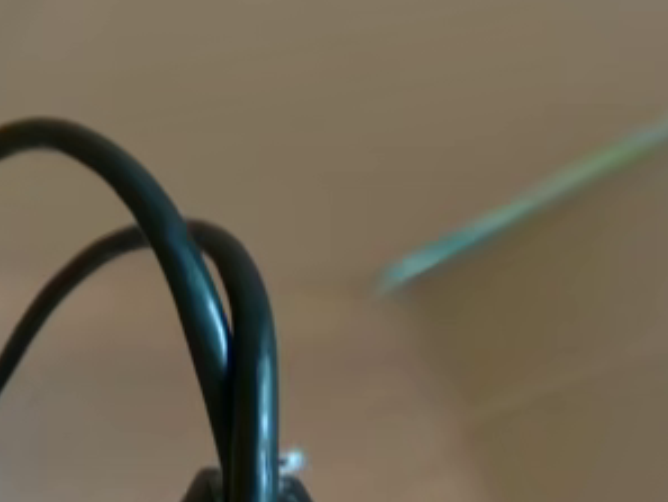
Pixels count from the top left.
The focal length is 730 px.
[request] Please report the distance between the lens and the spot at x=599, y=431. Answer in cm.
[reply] I'd say 90.7 centimetres.
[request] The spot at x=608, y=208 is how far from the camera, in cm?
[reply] Its depth is about 92.0 centimetres.
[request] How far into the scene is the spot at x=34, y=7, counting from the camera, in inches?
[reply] The camera is 15.2 inches from the spot at x=34, y=7.
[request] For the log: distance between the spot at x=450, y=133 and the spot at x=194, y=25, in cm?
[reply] Looks like 34.1 centimetres.
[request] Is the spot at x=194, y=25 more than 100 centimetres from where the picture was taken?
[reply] Nope
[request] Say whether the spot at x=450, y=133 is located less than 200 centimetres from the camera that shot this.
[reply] Yep
